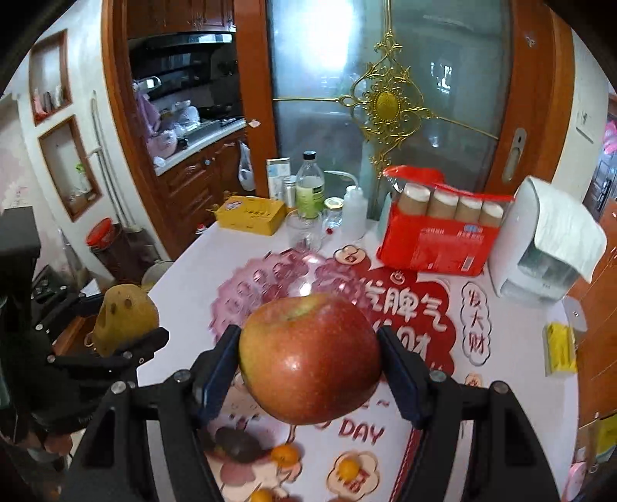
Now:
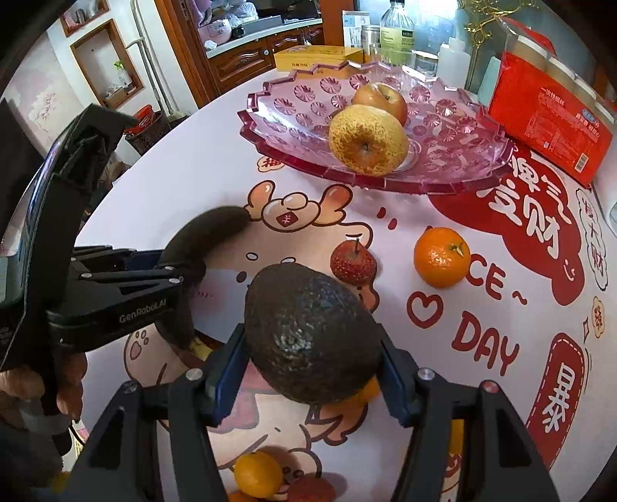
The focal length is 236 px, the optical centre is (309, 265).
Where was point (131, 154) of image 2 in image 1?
[95, 265]
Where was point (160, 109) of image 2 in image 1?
[118, 221]
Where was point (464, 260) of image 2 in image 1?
hidden
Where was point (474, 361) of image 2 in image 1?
[353, 440]
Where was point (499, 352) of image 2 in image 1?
[369, 433]
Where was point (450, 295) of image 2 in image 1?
hidden
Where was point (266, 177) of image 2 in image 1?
hidden
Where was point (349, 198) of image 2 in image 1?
hidden
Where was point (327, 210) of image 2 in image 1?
hidden
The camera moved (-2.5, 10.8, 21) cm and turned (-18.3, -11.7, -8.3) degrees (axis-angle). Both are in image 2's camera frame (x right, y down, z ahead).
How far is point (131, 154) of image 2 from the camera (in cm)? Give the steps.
Same point in image 1: (95, 265)
Lens distortion: too large to triangulate
Depth ~ 100.9 cm
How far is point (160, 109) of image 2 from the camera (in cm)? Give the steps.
Same point in image 1: (118, 221)
Lens distortion: too large to triangulate
Depth ~ 91.8 cm
